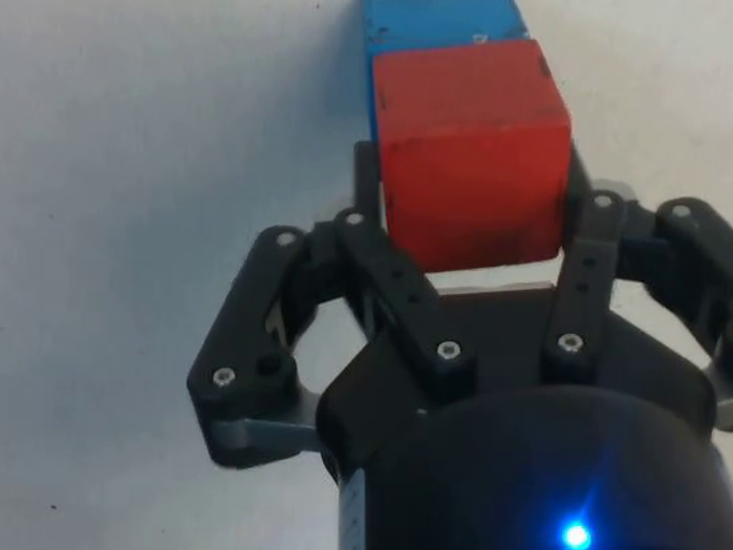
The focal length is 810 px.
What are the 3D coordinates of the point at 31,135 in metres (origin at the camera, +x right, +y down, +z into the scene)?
(-0.130, -0.054, 0.318)

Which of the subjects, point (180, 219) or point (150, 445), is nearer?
point (180, 219)

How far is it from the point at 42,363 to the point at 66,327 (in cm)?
2.9

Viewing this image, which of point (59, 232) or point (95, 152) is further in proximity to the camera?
point (59, 232)

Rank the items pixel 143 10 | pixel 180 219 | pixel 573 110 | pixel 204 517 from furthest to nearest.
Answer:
pixel 204 517 > pixel 180 219 > pixel 573 110 > pixel 143 10

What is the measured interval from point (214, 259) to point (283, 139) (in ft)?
0.23

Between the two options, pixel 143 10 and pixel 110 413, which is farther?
pixel 110 413

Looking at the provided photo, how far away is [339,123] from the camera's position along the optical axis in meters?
0.32

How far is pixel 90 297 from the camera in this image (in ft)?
1.22

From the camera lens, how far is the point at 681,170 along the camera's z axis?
34.0 cm

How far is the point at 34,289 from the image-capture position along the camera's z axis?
14.49 inches

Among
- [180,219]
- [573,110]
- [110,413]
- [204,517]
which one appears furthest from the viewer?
[204,517]

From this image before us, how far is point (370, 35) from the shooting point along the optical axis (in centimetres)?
25.7

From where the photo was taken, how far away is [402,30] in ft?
0.84

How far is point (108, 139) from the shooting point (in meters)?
0.32

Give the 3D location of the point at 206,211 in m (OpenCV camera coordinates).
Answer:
(-0.068, -0.027, 0.344)

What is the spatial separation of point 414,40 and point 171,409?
0.25 m

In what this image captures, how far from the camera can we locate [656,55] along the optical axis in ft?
1.00

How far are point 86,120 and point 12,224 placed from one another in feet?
0.21

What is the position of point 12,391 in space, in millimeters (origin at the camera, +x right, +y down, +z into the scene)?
(-178, 59, 411)

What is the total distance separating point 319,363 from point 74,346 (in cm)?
11.8

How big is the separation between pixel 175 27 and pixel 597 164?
0.17 metres

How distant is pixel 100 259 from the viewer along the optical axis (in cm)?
35.9
